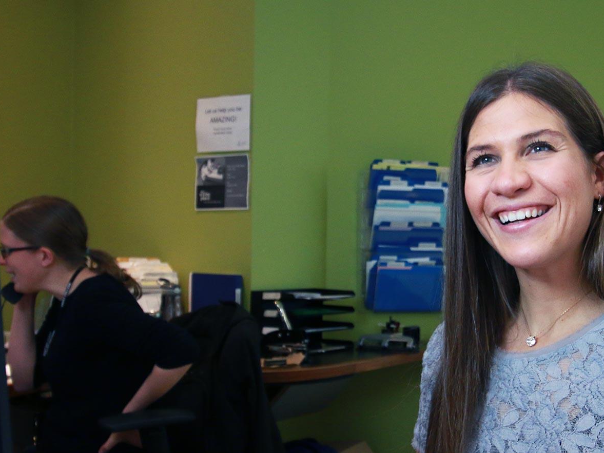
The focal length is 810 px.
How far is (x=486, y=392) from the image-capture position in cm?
124

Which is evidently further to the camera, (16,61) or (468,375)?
(16,61)

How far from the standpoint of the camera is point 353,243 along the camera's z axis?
3.85 metres

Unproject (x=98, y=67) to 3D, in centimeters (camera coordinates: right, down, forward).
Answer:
(-99, -78, 399)

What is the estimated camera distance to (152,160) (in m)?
3.77

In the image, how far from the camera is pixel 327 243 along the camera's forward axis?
384 cm

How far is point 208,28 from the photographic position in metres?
3.55

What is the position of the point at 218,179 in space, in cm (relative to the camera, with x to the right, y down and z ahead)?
(-36, -20, 350)

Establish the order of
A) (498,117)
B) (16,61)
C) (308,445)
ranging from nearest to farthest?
(498,117) < (308,445) < (16,61)

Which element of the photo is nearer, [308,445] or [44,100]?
[308,445]

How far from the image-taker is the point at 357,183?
3.86 m

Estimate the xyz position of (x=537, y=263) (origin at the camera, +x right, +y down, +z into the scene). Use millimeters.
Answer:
(335, 53, 1145)

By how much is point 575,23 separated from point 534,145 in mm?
2901

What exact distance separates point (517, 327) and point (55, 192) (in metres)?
3.14

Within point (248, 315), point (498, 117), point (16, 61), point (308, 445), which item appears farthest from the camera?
point (16, 61)

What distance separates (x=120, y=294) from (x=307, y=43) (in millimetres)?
1725

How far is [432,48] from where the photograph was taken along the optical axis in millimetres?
3908

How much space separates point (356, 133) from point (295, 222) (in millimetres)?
569

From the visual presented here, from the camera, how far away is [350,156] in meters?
3.86

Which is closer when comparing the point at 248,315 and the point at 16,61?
the point at 248,315

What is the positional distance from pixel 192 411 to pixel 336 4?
2.22m

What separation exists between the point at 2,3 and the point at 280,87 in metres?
1.33

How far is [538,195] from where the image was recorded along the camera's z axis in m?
1.12
